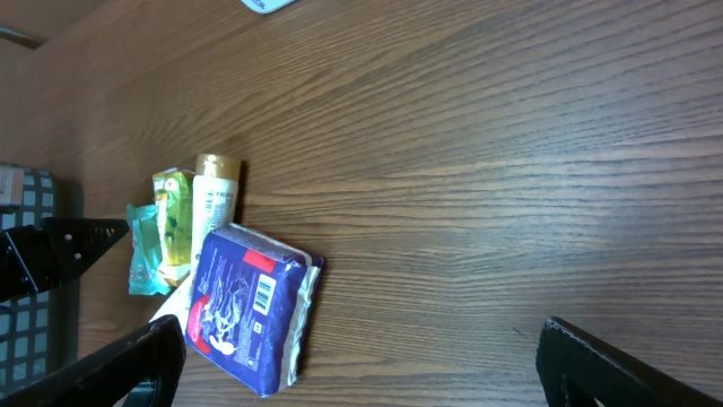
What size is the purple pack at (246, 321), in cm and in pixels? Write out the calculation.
True span ≈ 13.1 cm
Endpoints: (234, 375), (266, 237)
Span in the image = √((266 - 234)² + (375 - 237)²) = 142 px
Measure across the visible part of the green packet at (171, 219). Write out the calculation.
True span ≈ 13.2 cm
Endpoints: (169, 283), (173, 168)
Span in the image = √((173 - 169)² + (283 - 168)²) = 115 px
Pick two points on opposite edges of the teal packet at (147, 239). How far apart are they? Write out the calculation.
True span ≈ 11.6 cm
Endpoints: (147, 205), (149, 295)
Span in the image = √((149 - 147)² + (295 - 205)²) = 90 px
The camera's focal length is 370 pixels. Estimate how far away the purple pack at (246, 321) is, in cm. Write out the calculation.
Depth = focal length · true span / span in the image = 370 · 13.1 / 142 = 34.1 cm
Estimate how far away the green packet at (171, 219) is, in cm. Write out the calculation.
Depth = focal length · true span / span in the image = 370 · 13.2 / 115 = 42.5 cm
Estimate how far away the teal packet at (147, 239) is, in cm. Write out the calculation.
Depth = focal length · true span / span in the image = 370 · 11.6 / 90 = 47.7 cm
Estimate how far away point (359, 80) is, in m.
0.360
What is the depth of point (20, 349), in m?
0.521
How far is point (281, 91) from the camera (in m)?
0.410
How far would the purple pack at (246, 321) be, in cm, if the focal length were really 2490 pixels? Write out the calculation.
Depth = focal length · true span / span in the image = 2490 · 13.1 / 142 = 229.7 cm
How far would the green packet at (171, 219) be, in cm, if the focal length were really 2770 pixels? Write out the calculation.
Depth = focal length · true span / span in the image = 2770 · 13.2 / 115 = 317.9 cm
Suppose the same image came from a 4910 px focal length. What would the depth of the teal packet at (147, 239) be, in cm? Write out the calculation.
Depth = focal length · true span / span in the image = 4910 · 11.6 / 90 = 632.8 cm
